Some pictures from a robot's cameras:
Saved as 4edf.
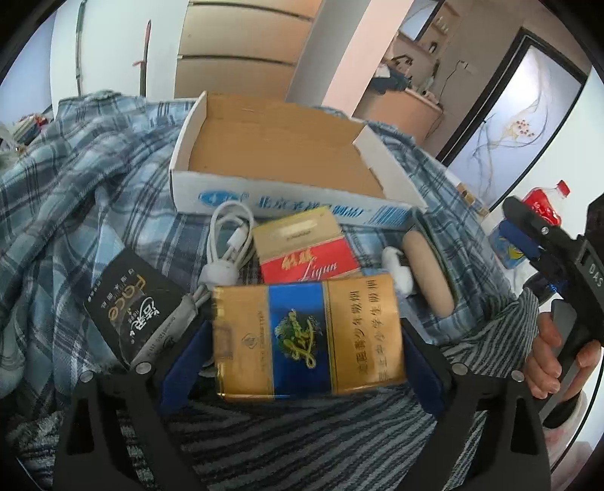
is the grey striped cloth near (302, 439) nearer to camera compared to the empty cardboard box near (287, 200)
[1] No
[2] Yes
2
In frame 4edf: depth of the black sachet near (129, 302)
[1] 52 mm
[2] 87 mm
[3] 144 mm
2
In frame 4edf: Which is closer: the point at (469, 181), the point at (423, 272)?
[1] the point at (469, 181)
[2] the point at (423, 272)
2
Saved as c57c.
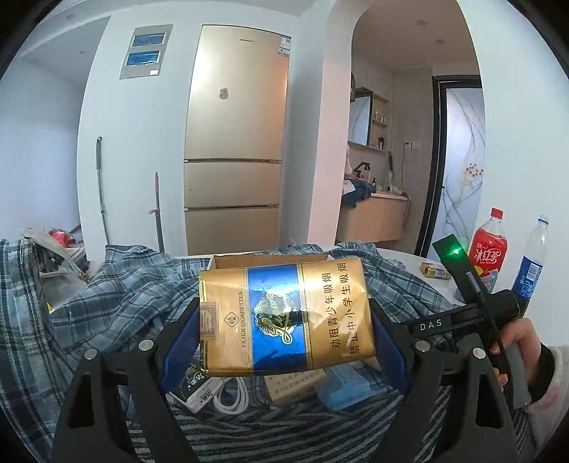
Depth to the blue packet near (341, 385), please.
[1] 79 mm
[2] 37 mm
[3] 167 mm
3
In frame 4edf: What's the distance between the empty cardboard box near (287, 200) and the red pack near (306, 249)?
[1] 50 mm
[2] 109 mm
1
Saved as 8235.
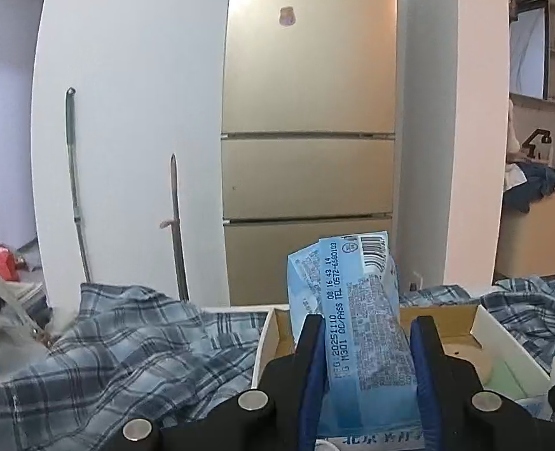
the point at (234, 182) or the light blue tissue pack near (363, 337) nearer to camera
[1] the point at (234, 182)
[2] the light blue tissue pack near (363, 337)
2
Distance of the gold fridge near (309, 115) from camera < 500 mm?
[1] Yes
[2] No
2
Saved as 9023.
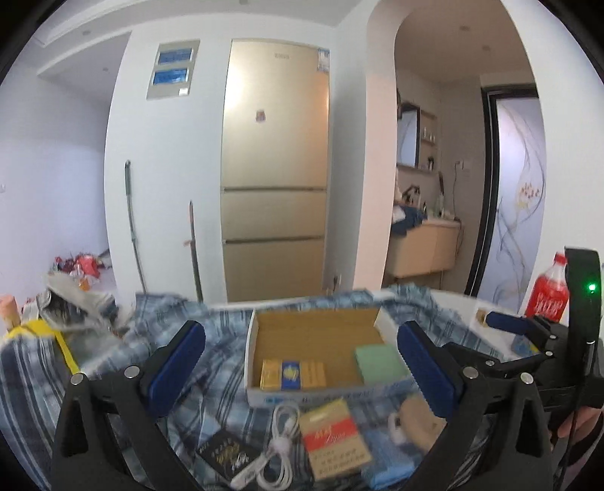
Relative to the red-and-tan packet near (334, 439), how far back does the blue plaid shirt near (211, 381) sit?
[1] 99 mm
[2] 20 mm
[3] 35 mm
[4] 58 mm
1
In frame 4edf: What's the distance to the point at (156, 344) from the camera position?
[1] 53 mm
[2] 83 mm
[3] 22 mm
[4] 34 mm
2
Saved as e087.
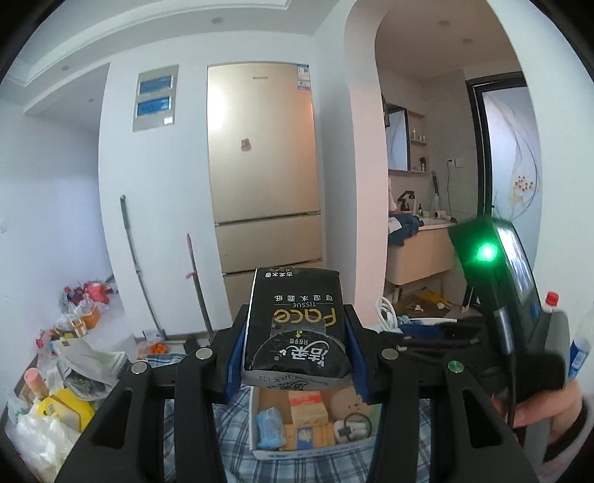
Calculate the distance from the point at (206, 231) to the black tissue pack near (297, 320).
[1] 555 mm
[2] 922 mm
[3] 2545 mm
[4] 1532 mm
4
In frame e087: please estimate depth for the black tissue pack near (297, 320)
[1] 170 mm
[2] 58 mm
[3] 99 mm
3
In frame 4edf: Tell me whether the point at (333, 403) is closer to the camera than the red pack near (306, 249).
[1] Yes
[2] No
1
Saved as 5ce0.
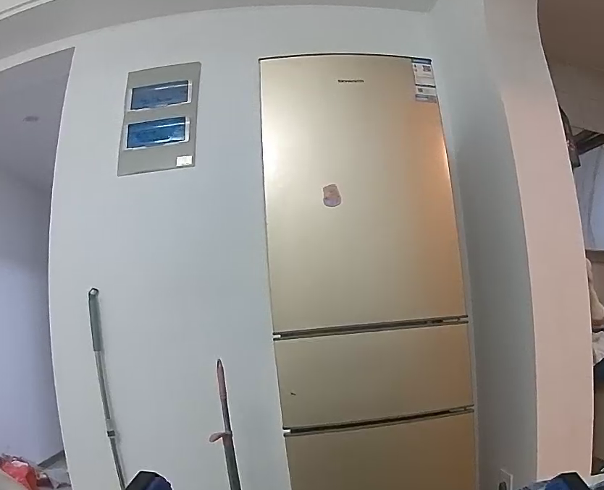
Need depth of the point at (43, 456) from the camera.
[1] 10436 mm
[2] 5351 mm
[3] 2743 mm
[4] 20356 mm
3
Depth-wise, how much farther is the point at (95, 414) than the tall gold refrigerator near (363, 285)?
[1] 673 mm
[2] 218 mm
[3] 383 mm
3
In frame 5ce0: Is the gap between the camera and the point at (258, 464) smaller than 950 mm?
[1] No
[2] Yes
1
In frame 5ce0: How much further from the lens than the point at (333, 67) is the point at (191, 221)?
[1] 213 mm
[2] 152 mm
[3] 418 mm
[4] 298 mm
3
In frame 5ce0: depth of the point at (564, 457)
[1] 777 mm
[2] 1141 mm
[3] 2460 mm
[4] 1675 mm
2
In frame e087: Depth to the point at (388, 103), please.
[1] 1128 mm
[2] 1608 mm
2
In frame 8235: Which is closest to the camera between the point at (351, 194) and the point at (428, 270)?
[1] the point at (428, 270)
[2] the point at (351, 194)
2
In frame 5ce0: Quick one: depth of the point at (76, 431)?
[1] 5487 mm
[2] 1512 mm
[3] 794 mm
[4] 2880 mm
2
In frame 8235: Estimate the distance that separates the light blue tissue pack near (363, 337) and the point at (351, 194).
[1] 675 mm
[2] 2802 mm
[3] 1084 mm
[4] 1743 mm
3
